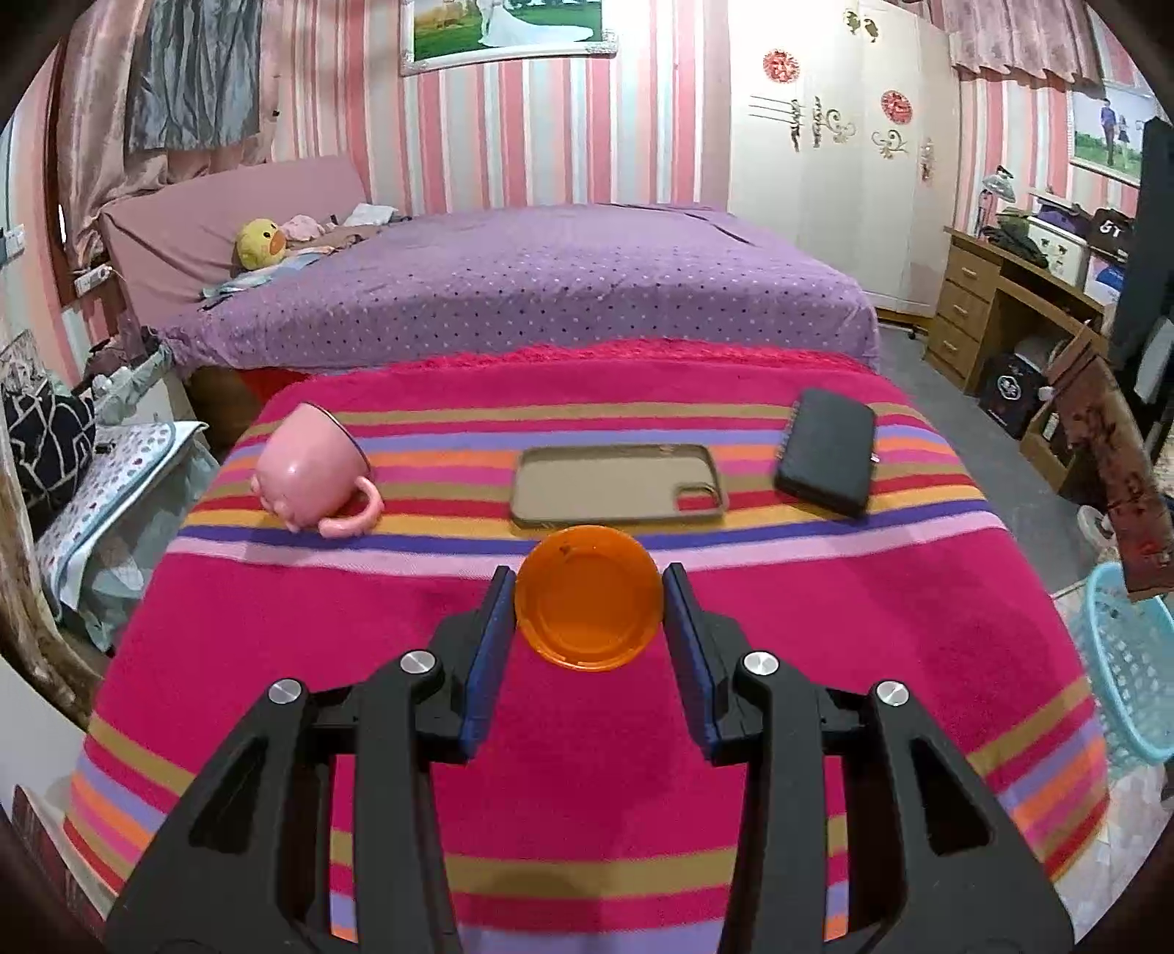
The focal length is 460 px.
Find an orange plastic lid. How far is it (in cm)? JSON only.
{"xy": [589, 596], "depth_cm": 12.0}
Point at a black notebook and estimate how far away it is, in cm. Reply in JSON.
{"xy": [828, 461], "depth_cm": 31.9}
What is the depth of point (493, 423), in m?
0.38
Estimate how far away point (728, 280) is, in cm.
92.9
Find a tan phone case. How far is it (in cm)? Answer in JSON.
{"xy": [621, 485], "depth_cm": 32.3}
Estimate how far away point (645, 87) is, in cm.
199.3
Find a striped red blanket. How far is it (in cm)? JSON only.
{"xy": [367, 646], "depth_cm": 21.7}
